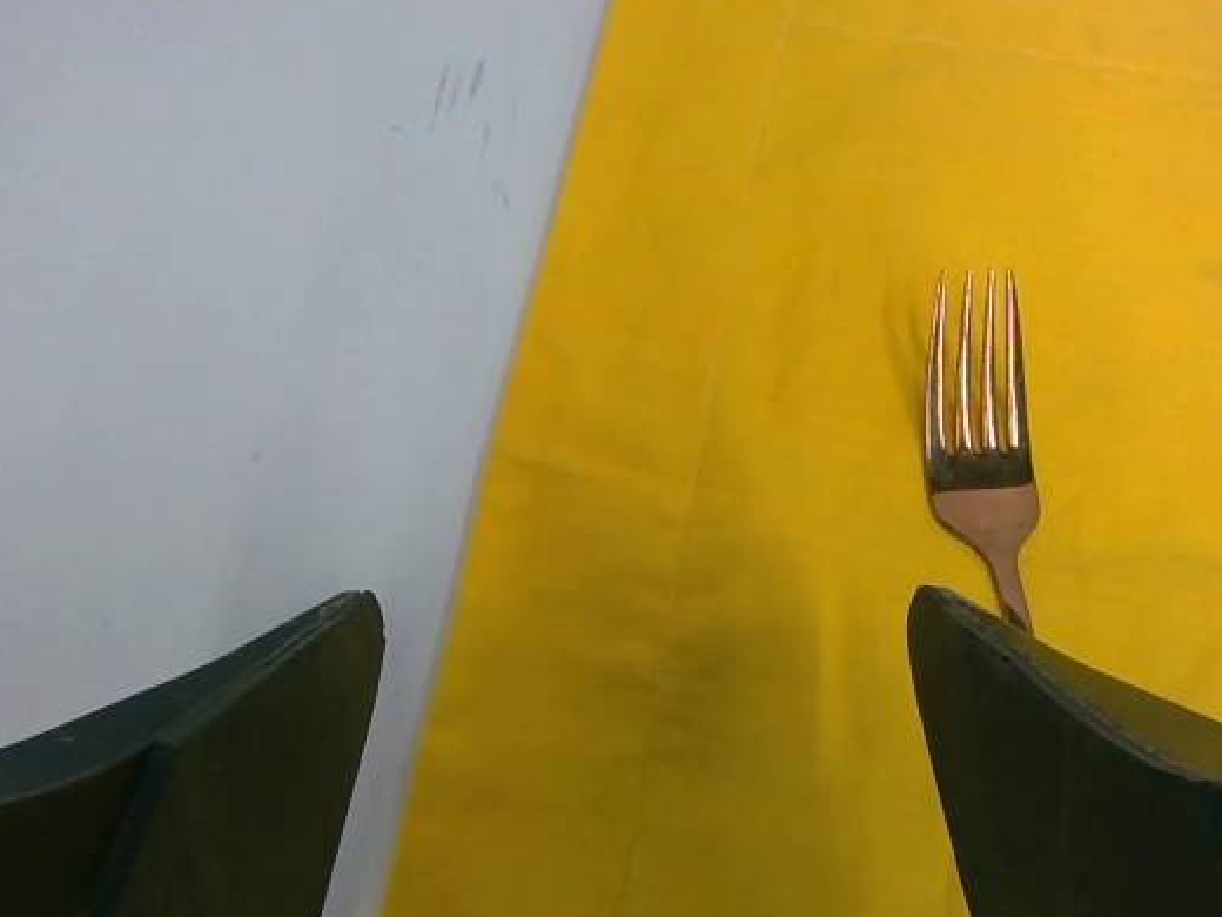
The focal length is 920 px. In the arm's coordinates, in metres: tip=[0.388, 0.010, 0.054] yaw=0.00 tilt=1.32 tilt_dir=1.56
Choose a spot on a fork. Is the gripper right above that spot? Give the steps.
Fork: pixel (981, 473)
Where the gripper would land: (635, 670)
Offset right in the image ≈ 0.073 m
Offset up in the image ≈ 0.043 m
Image right, in the arm's axes = (cos(yaw), sin(yaw)) = (cos(0.00), sin(0.00)) = (1.000, 0.000)
Image up, in the arm's axes = (-sin(yaw), cos(yaw)) = (0.000, 1.000)
Move = offset right × image right + offset up × image up = 0.073 × (1.000, 0.000) + 0.043 × (0.000, 1.000) = (0.073, 0.043) m
Target = tip + move = (0.388, 0.010) + (0.073, 0.043) = (0.461, 0.053) m
Length of the move = √(0.073² + 0.043²) = 0.085 m
Lined up (within 0.02 m)? 0.085 ≥ 0.02, so no
